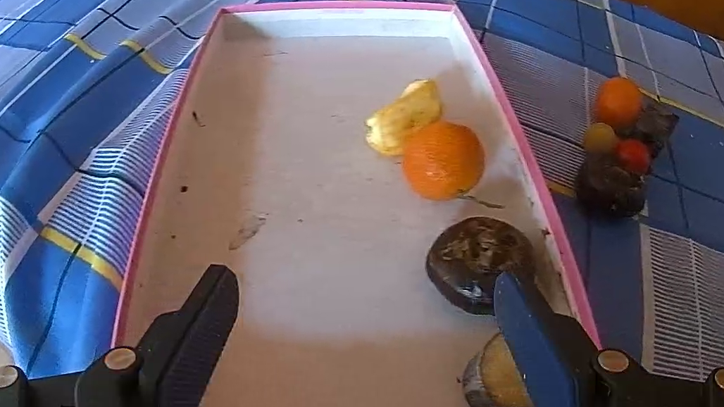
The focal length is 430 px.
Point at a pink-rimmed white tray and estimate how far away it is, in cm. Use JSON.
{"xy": [342, 361], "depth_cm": 16.1}
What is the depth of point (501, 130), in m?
0.235
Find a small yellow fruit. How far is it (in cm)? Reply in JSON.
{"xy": [417, 107], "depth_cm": 22.7}
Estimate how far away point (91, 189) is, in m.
0.216
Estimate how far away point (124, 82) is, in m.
0.274
